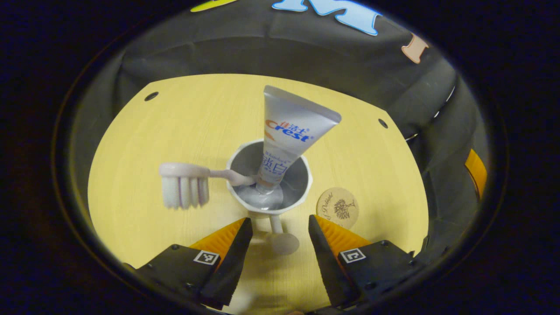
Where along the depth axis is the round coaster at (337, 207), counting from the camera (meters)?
0.240 meters

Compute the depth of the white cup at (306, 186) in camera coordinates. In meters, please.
0.136 meters

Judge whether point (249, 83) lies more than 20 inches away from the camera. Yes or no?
no

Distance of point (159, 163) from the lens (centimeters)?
19.9 centimeters

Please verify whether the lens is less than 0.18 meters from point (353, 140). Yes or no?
no

